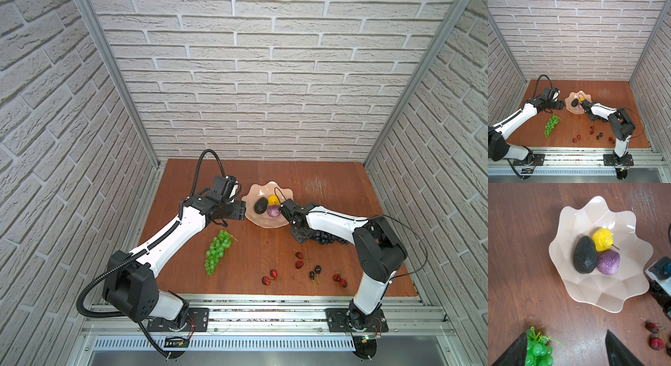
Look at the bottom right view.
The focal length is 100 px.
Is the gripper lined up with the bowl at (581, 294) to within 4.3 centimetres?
no
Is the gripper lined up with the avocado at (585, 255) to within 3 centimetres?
no
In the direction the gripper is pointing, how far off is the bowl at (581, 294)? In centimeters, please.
12.3
